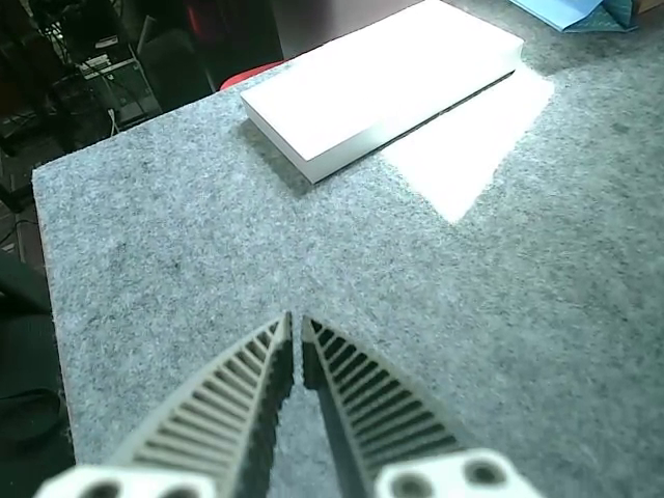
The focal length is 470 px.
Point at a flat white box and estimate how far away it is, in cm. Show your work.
Location: (383, 78)
Edge pixels: (270, 140), (482, 21)
Size in pixels = sqrt((482 - 270)^2 + (140 - 21)^2) = 243 px
Physical size ≈ 19.0 cm
Depth = focal length * physical size / size in pixels = 470 * 19.0 / 243 = 36.7 cm
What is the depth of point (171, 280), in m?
0.284
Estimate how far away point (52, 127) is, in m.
1.513
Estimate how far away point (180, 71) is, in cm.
167.2
